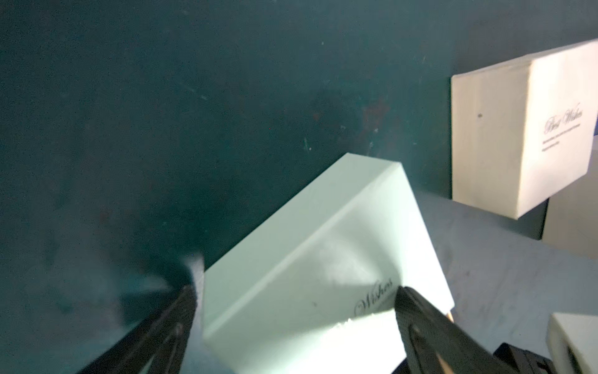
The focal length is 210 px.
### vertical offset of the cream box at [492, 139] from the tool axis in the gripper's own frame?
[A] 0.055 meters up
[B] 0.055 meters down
[A]

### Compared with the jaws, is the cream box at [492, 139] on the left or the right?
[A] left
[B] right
[B]

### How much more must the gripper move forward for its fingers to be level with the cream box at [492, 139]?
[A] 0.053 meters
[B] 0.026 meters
[A]

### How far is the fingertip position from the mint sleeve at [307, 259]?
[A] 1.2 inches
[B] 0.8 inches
[A]

